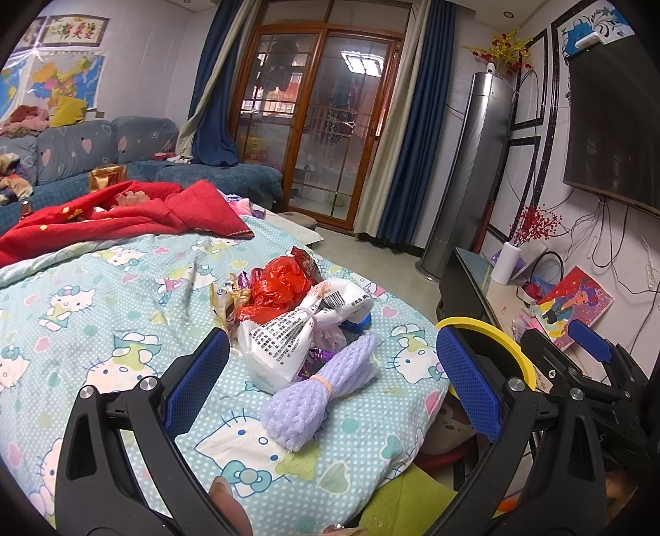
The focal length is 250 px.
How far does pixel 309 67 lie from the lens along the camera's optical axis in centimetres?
204.6

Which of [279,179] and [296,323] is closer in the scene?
[296,323]

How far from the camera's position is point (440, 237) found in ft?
6.172

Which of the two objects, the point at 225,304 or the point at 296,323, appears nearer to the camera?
the point at 296,323

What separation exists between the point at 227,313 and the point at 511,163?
84.04 inches

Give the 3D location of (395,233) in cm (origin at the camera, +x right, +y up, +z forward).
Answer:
(58.1, 25.4, 218.9)

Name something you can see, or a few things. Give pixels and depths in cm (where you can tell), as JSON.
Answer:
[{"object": "red blanket", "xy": [123, 215], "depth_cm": 42.5}, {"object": "white printed plastic bag", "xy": [297, 330], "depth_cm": 24.7}, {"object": "red plastic bag", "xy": [280, 288], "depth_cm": 30.7}, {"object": "Hello Kitty blanket", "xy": [103, 313]}, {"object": "lilac foam net", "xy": [319, 385]}]

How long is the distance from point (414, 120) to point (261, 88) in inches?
68.40

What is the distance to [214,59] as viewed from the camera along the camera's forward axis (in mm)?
1841

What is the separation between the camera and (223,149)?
2287 mm

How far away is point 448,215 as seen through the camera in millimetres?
1799

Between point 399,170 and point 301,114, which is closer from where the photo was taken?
point 399,170

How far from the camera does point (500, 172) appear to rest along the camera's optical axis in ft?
5.351

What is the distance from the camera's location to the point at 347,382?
0.231 m

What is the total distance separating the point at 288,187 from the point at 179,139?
51.11 inches

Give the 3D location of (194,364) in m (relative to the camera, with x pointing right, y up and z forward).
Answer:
(-0.049, -0.037, 0.077)

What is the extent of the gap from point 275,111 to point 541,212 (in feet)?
8.527

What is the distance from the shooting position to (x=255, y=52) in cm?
206.7
